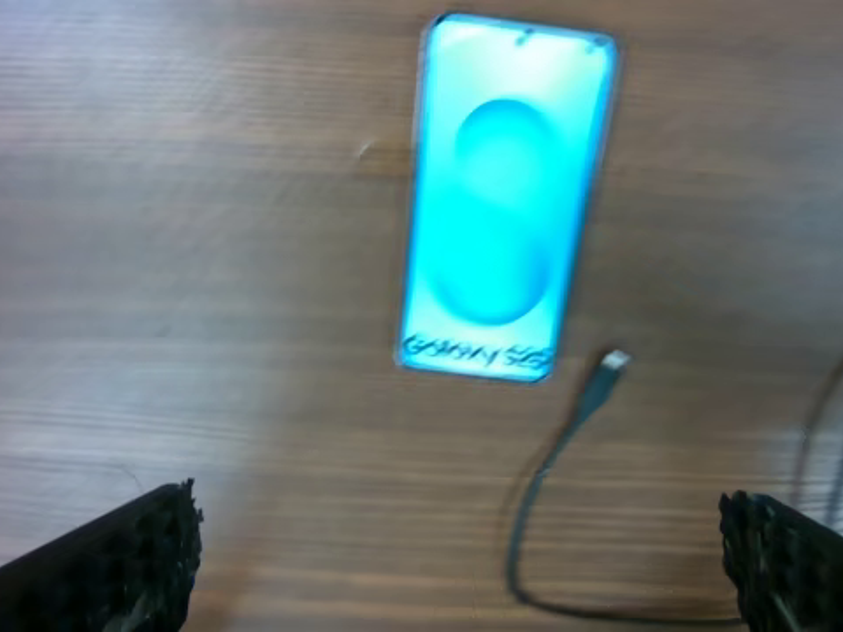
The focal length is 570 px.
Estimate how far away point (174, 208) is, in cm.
23.7
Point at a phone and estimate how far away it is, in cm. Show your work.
Position in the image: (517, 78)
Endpoints: (415, 188), (583, 209)
Size in the image = sqrt((583 - 415)**2 + (209 - 188)**2) = 169 px
Actual size ~ 6.8 cm
Distance = focal length * actual size / size in the image = 570 * 6.8 / 169 = 22.9 cm
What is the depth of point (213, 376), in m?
0.268
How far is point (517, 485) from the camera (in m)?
0.295
